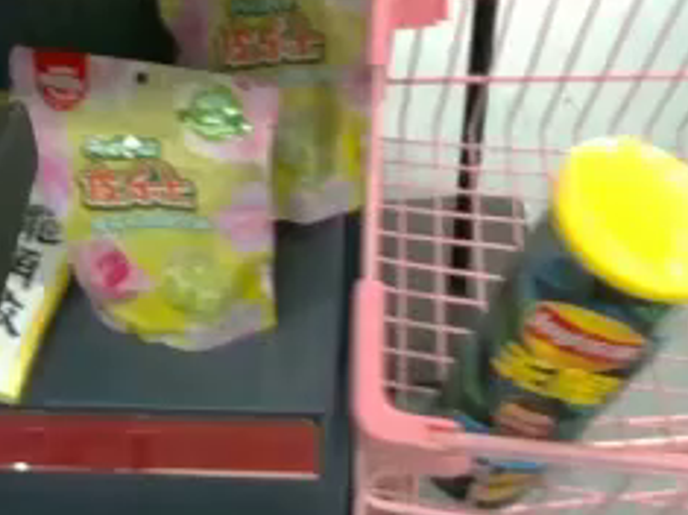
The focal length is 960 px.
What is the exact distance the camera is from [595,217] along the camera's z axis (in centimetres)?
33.8

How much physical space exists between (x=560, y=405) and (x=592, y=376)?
0.087 ft

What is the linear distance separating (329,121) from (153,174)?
159 mm

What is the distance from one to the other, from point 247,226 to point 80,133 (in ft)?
0.381

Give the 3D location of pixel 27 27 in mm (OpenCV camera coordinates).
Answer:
(-250, -182, 741)

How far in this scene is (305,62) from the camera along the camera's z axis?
0.657 meters

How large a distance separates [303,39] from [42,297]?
0.254m

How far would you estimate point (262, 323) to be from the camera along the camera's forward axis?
66.8 centimetres

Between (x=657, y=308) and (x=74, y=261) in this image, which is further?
(x=74, y=261)

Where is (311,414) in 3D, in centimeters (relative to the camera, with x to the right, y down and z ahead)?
(-2.1, 10.1, 63.7)

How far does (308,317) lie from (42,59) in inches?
9.80

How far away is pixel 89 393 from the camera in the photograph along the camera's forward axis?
648 millimetres

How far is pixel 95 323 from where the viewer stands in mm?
676

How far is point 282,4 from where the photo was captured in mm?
642

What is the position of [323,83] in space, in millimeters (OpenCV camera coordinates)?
(-15, -122, 665)

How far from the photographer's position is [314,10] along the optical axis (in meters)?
0.639

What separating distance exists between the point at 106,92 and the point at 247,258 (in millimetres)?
136

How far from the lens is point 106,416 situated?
0.642 metres

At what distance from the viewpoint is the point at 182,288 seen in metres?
0.626
